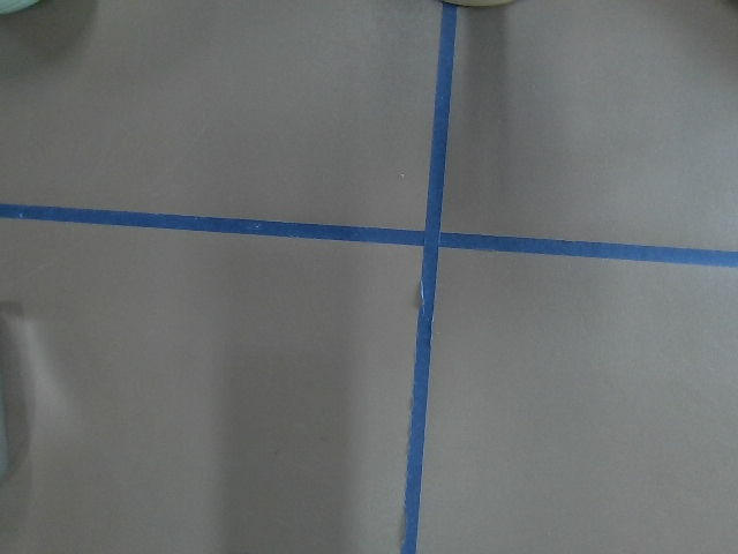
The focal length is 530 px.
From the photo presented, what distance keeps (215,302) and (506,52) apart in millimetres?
257

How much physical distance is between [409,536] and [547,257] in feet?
0.668

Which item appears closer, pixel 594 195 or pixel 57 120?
pixel 594 195

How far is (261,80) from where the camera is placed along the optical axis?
1.190 ft

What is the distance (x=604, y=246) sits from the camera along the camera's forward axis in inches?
13.63

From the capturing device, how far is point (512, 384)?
0.349 metres

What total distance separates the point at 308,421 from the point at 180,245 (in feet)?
0.486

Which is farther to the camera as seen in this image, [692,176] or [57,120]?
[57,120]

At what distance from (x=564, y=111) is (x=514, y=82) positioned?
0.123ft

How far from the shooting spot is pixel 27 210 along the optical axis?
0.372 meters

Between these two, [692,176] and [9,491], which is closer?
[692,176]

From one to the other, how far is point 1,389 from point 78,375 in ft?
0.188

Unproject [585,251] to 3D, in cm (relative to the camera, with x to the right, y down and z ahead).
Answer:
(14.0, -1.6, 34.7)

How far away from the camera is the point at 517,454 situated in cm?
34.8

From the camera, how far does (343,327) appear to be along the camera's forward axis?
1.169 feet

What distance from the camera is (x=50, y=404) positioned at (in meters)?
0.368

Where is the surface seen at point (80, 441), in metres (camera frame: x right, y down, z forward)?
(-0.200, 0.114, 0.366)

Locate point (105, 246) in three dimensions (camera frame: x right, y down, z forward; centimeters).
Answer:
(-18.3, -2.0, 36.8)

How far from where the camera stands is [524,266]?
350mm

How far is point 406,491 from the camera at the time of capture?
1.153ft

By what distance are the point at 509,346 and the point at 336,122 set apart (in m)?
0.188
